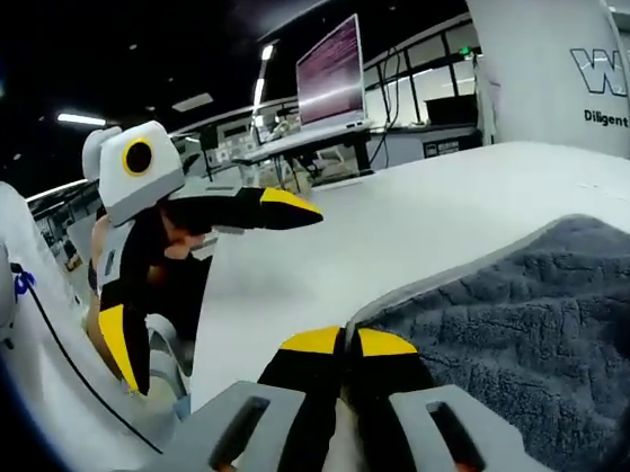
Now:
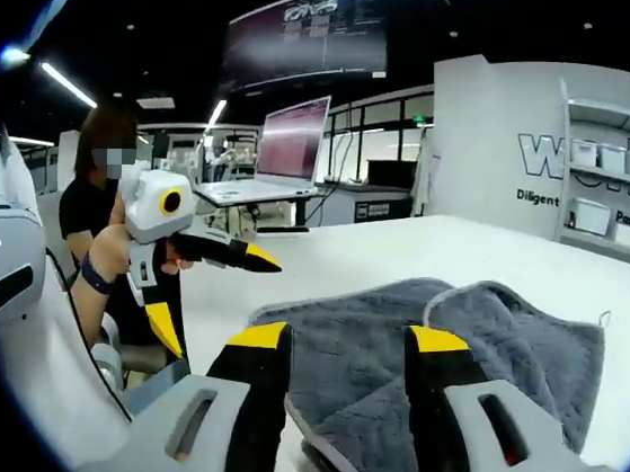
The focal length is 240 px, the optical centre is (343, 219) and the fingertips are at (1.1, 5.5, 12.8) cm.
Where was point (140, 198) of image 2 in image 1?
[100, 166]
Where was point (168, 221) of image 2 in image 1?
[143, 186]
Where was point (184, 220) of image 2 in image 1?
[168, 179]
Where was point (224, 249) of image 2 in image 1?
[233, 205]
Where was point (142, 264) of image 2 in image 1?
[111, 253]
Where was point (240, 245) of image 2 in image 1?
[252, 192]
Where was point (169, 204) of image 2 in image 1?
[136, 162]
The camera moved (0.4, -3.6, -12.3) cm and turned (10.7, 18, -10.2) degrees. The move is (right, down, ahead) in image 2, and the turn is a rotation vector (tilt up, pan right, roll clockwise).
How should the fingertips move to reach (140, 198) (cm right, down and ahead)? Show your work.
In image 1: (100, 166)
Lens distortion: too large to triangulate
Estimated depth: about 16.1 cm
Right of the camera: about -18.9 cm
Down from the camera: about -1.9 cm
Offset = (right, down, depth) - fingertips = (-18.9, -1.9, 16.1) - (1.1, 5.5, 12.8) = (-20.0, -7.4, 3.3) cm
Between the fingers? no
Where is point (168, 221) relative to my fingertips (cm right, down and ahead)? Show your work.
In image 1: (143, 186)
Lens distortion: too large to triangulate
Estimated depth: about 19.1 cm
Right of the camera: about -17.4 cm
Down from the camera: about 0.2 cm
Offset = (right, down, depth) - fingertips = (-17.4, 0.2, 19.1) - (1.1, 5.5, 12.8) = (-18.5, -5.3, 6.3) cm
Between the fingers? no
